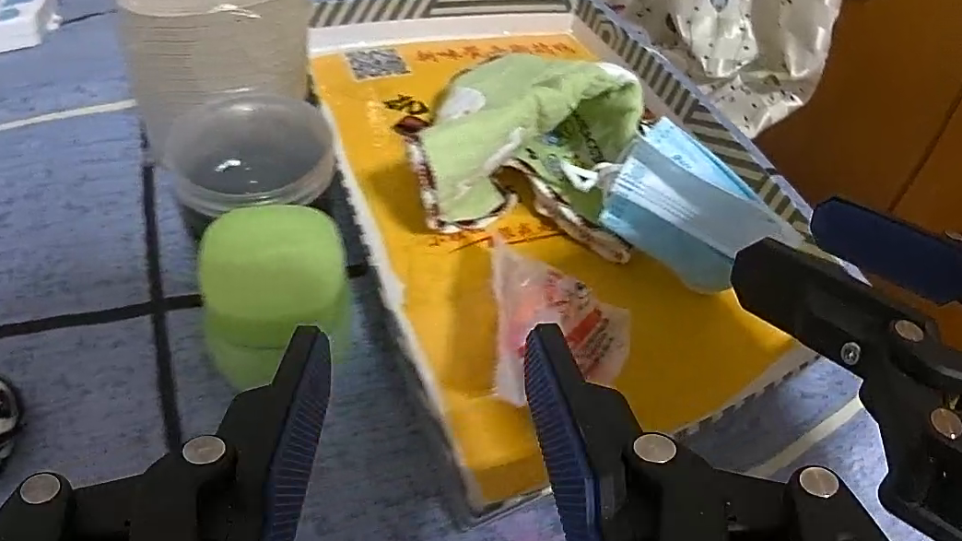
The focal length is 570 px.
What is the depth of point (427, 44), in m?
0.402
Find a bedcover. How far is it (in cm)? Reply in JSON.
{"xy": [56, 214], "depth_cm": 25.1}
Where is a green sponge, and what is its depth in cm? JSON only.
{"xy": [273, 269], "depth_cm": 17.6}
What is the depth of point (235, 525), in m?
0.066
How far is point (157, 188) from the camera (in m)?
0.274
